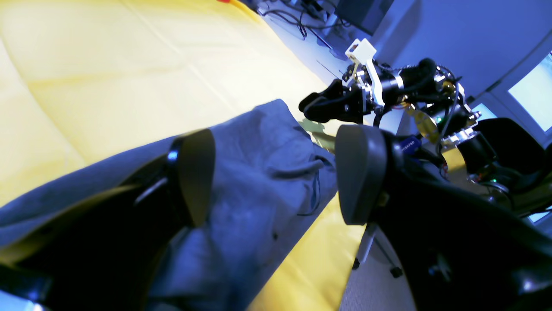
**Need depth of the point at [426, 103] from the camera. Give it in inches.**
14 inches.

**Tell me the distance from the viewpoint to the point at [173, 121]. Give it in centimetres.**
28 centimetres.

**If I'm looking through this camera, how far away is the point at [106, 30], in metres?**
0.31 metres.

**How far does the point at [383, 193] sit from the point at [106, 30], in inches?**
16 inches.

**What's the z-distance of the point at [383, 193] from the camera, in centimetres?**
8 centimetres.

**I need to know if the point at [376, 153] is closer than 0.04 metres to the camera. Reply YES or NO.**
NO.

